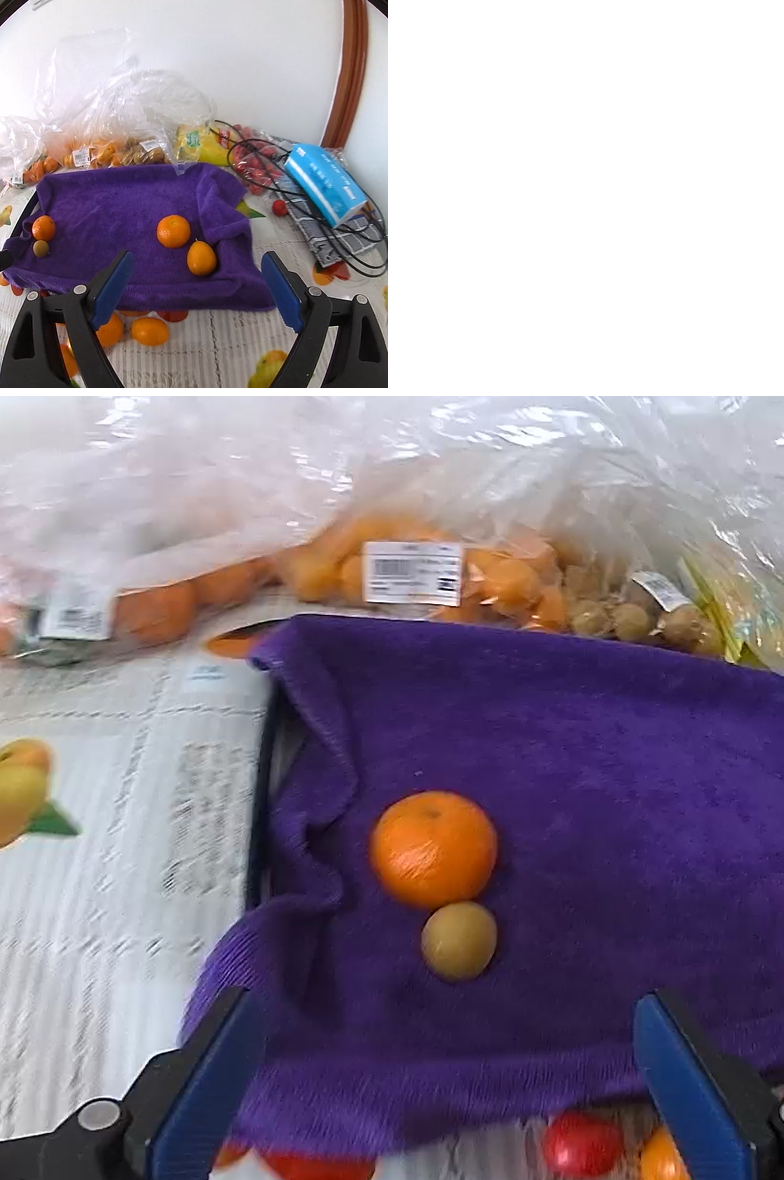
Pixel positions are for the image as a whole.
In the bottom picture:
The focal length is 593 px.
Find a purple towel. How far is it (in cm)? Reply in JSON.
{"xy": [604, 788], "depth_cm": 26.3}
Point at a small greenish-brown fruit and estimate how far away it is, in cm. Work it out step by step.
Pixel: (458, 939)
Edges: (440, 976), (477, 904)
Span in pixels = √((477 − 440)² + (976 − 904)²) = 81 px
Physical span ≈ 2.6 cm
Distance = focal length × physical span ÷ span in pixels = 593 × 2.6 ÷ 81 = 19.0 cm
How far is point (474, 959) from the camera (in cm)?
18.5
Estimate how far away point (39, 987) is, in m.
0.17
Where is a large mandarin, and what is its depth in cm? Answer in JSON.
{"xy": [434, 848], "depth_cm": 19.0}
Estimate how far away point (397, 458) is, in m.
0.18
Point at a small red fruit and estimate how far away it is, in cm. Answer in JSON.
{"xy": [583, 1143], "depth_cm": 15.3}
